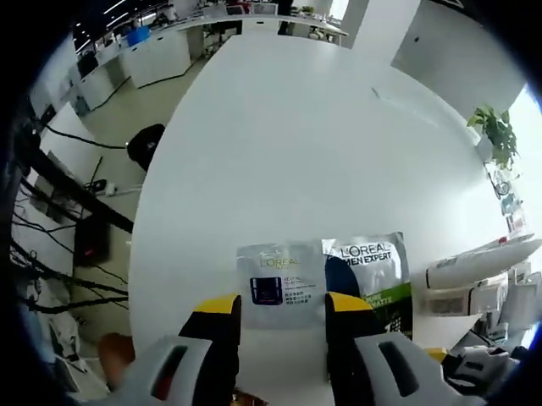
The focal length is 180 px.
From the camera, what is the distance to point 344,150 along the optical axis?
0.229 m

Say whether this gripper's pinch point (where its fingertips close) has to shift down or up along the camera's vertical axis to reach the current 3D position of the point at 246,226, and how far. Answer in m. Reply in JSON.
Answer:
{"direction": "up", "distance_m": 0.038}

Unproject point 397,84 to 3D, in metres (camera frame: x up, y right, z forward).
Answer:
(0.497, 0.452, 0.435)

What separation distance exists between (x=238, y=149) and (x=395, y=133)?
0.989 ft

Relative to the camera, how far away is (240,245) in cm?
16.6

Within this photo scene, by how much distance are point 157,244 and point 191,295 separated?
0.216ft

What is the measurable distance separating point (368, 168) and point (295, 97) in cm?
18.0

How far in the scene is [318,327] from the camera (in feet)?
0.470

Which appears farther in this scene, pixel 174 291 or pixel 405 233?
pixel 405 233

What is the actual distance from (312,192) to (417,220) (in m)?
0.167

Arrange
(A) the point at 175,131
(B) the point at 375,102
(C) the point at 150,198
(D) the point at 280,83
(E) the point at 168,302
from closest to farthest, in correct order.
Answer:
(E) the point at 168,302 → (C) the point at 150,198 → (A) the point at 175,131 → (D) the point at 280,83 → (B) the point at 375,102

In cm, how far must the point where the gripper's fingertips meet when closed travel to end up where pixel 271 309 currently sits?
4.3

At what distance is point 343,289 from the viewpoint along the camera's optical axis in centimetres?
15.6

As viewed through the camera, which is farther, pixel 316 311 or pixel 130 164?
pixel 130 164

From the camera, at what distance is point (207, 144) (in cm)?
20.9

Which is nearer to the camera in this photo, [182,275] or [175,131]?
[182,275]

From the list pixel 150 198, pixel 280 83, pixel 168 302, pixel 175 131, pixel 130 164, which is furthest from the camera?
pixel 130 164

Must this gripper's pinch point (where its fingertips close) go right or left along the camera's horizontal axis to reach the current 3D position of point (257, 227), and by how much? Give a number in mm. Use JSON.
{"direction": "left", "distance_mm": 20}

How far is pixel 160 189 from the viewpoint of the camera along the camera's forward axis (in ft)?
0.586

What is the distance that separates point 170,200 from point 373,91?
509 mm

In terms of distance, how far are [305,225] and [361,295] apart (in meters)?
0.094

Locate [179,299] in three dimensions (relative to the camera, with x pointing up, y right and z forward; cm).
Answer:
(-8.3, -9.6, 13.9)

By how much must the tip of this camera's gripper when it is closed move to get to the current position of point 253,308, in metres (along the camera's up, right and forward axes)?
(-0.036, -0.021, 0.021)

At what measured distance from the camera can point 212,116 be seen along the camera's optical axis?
0.759 feet

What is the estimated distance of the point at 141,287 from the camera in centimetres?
13.5

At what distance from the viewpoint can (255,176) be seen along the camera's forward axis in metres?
0.197

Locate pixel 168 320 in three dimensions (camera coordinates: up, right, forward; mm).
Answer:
(-106, -109, 128)
